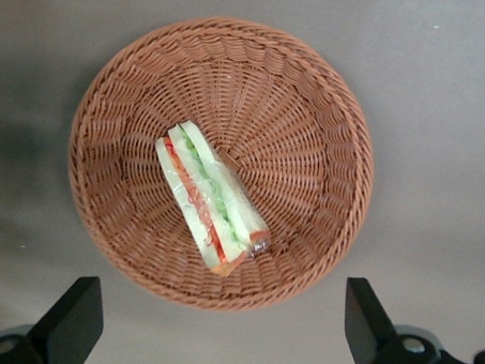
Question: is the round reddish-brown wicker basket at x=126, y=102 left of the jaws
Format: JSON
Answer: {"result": true}

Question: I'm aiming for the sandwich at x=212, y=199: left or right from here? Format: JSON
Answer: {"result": "left"}

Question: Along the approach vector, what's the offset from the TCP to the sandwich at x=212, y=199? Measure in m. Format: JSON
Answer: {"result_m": 0.202}

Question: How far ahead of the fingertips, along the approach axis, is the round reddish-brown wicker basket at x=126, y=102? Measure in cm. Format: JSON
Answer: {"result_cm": 26.7}

